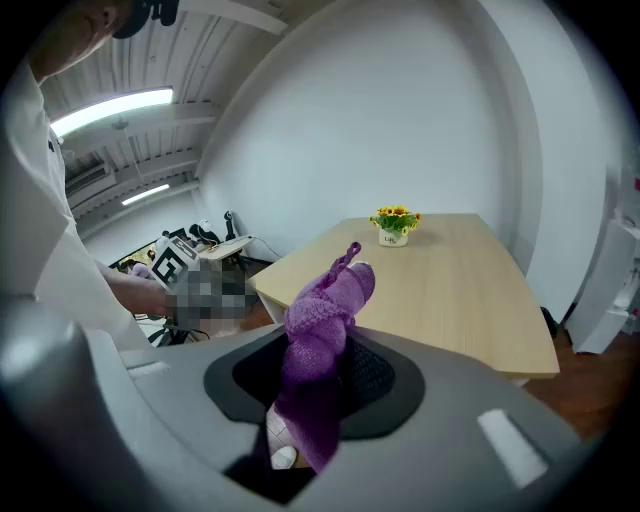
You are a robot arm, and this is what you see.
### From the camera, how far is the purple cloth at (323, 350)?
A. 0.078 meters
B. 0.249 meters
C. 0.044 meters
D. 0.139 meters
A.

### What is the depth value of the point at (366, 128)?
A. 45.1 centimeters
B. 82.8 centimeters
B.

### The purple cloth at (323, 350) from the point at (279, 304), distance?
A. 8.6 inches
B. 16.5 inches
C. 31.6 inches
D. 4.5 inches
B.

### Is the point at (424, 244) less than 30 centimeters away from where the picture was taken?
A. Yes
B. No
B.

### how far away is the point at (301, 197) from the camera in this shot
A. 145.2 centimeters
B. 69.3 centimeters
A.

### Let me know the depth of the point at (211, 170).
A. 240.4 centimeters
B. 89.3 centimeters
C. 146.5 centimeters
A.

